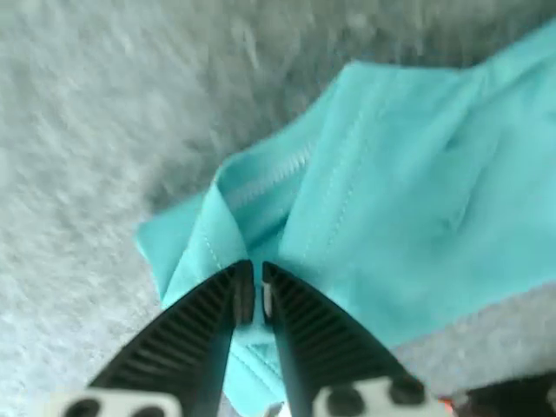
closer to camera: the spot at <480, 24> or the spot at <501, 268>?
Answer:
The spot at <480, 24>
Q: distance between the spot at <164, 358> and the spot at <480, 24>? No need to be exact. Write numbers in words.
Answer:
Fifteen centimetres
Give me the depth of the spot at <26, 32>. No need to be exact. Write numbers in words.
Answer:
Thirteen centimetres
Depth estimate for the spot at <360, 366>, please. No need to be exact. Write numbers in words.
Answer:
Nine centimetres
Depth ordering question: the spot at <287, 99> in front of the spot at <498, 313> relative to the camera? (Y/N)
Answer:
Y
How far into the scene is the spot at <164, 358>, counting from the camera? No need to be exact. Write numbers in words.
Answer:
Nine centimetres
What's the spatial distance between the spot at <501, 268> and the spot at <360, 366>? No need to be exact. Write numbers in words.
Answer:
Fourteen centimetres
